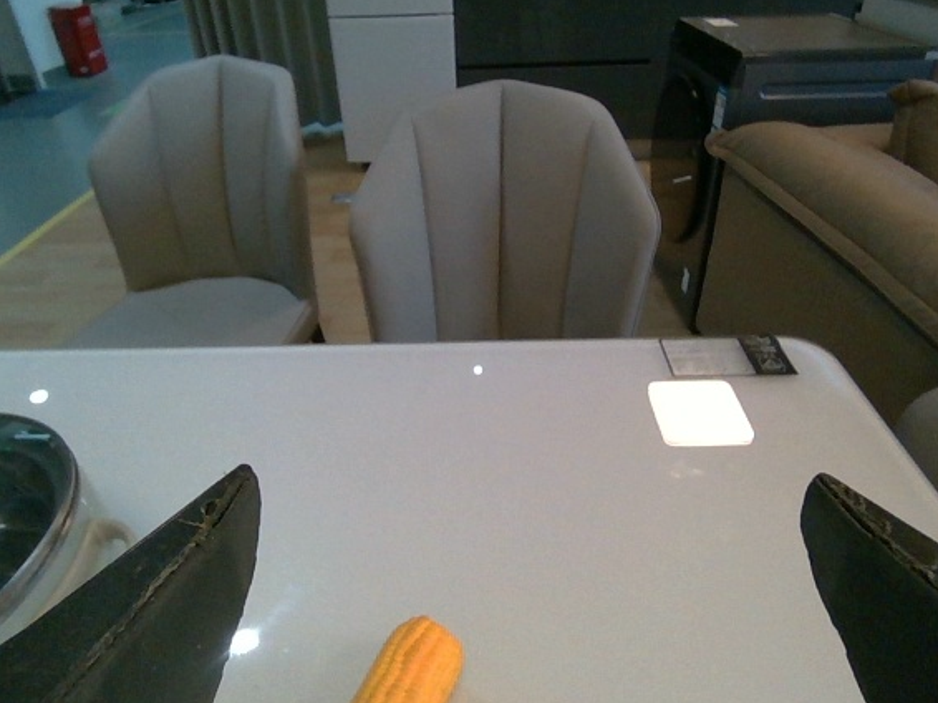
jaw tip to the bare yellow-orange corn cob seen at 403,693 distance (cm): 32
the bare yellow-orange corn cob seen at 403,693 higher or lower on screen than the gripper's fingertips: lower
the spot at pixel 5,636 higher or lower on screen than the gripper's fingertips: lower
